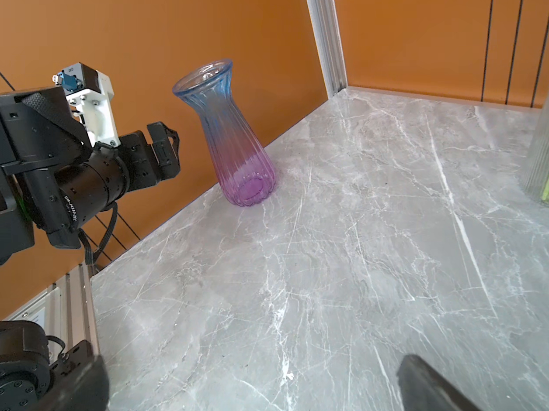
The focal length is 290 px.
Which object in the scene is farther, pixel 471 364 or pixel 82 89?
pixel 82 89

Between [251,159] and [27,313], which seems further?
[27,313]

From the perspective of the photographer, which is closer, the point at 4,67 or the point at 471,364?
the point at 471,364

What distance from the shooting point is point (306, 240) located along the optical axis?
1.443 feet

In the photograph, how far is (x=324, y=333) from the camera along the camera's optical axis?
0.336 meters

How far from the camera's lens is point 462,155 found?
0.460 metres

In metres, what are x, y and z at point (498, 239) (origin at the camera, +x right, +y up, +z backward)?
(0.249, -0.036, -0.352)

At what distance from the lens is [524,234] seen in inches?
13.67

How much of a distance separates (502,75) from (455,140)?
0.148m

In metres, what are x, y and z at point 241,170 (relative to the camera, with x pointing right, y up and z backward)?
(-0.060, 0.056, -0.504)

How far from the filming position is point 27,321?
1.040 feet

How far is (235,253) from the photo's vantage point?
0.470 m

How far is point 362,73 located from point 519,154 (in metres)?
0.409

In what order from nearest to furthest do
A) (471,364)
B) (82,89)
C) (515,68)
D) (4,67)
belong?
(471,364) → (82,89) → (4,67) → (515,68)

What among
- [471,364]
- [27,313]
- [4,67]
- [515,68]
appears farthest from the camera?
[27,313]

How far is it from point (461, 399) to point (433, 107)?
593 mm

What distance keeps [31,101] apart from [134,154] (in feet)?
0.409

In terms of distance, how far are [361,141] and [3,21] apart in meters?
0.609

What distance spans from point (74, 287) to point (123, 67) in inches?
15.93

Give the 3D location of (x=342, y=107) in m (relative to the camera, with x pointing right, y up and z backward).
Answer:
(0.153, 0.213, -0.688)

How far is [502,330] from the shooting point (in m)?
0.289

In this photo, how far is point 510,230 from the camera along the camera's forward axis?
355 mm

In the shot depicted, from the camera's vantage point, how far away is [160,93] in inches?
22.44
